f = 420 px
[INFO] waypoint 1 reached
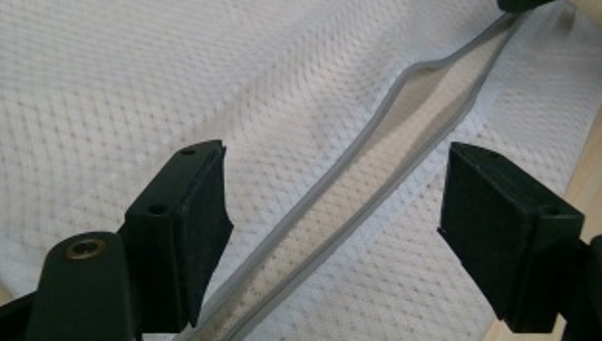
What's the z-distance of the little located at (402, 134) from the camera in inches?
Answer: I'd estimate 9.0 in.
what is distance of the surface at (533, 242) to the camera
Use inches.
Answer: Close to 2.9 in.
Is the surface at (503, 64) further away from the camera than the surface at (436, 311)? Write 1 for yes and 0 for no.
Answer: 1
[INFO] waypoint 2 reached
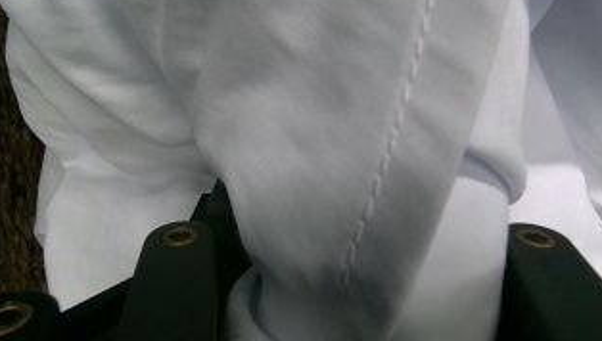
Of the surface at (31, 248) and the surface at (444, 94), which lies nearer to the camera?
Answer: Going with the surface at (444, 94).
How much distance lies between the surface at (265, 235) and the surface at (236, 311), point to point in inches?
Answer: roughly 0.6 in
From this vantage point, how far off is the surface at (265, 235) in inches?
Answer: The depth is 2.6 in.
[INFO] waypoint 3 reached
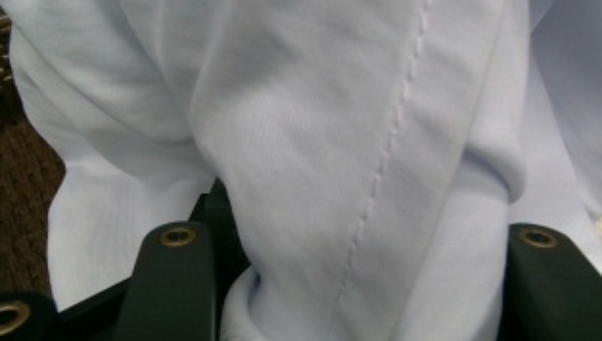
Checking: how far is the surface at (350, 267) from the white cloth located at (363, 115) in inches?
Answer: Roughly 0.9 in.
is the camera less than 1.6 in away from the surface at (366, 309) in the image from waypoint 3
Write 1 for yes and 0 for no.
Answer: 0
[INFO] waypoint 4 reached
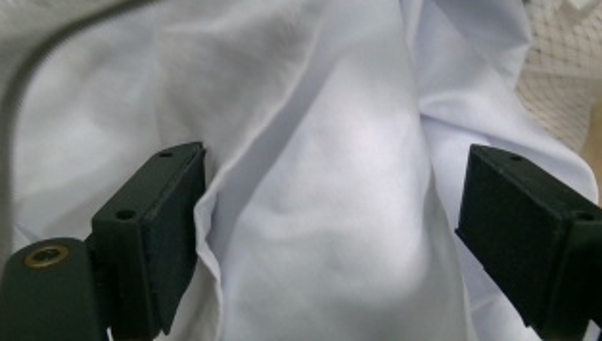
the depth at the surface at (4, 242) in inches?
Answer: Looks like 4.6 in.
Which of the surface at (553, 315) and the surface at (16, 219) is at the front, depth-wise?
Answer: I'd say the surface at (553, 315).
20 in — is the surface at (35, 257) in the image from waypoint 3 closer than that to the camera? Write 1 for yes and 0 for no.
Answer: 1
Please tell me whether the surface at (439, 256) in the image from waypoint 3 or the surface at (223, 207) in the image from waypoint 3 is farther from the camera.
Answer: The surface at (223, 207) in the image from waypoint 3 sits farther back.
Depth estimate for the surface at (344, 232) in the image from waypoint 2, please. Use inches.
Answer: About 2.4 in from the camera.
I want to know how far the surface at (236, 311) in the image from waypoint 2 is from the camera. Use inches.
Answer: It's about 2.8 in away.
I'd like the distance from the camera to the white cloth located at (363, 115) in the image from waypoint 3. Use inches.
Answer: 2.4 in.
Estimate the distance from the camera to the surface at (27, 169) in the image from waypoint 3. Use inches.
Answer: 12.6 in.
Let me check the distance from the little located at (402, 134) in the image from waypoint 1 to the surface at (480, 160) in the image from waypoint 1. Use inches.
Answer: My estimate is 5.3 in.
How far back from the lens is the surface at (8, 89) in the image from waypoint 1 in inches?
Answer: I'd say 7.7 in.
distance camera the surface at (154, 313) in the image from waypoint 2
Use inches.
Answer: That's 2.3 in.
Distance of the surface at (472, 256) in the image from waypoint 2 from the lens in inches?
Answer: Roughly 2.6 in.
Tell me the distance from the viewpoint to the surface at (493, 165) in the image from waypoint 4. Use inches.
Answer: That's 3.8 in.
